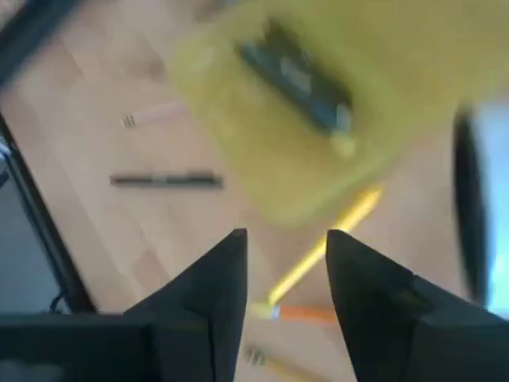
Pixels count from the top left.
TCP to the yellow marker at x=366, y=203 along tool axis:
0.18 m
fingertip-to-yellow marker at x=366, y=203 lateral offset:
right: 0.08 m
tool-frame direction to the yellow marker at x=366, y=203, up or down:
down
